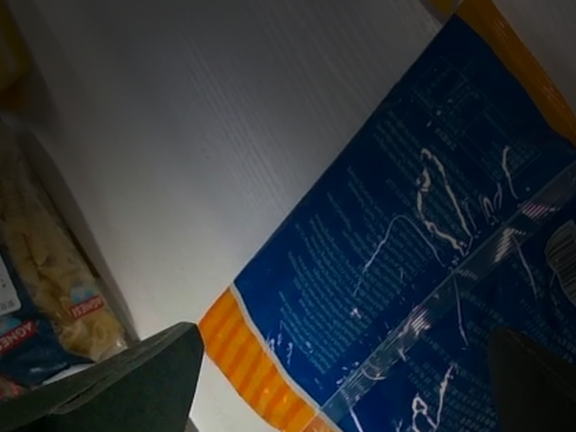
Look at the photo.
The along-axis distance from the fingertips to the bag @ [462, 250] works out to 3.6 inches.
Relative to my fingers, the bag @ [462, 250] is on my right.
